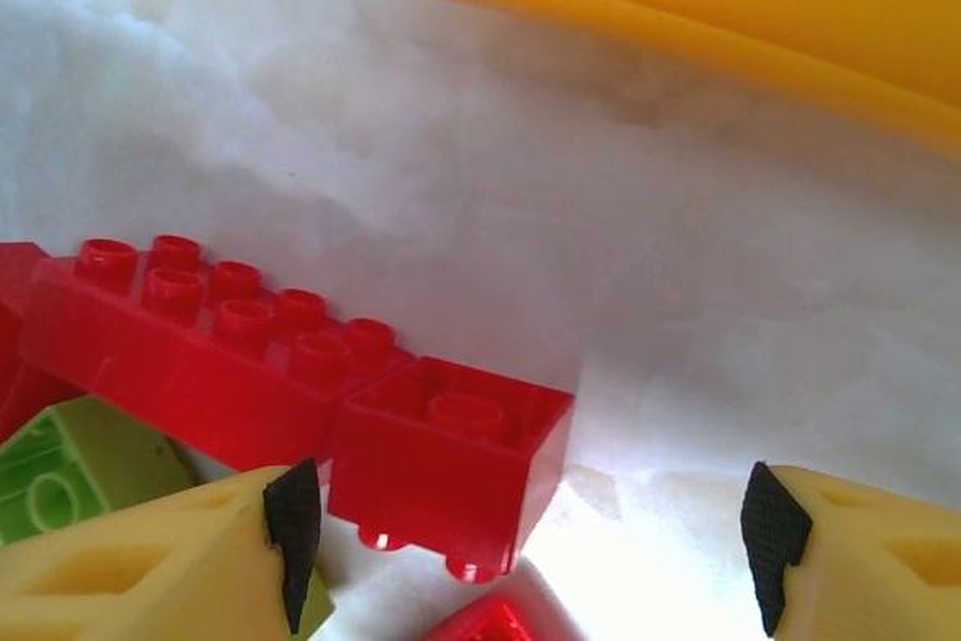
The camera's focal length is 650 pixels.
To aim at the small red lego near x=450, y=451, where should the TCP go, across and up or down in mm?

left 12 millimetres and up 5 millimetres

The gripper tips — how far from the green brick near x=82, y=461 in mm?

93 millimetres

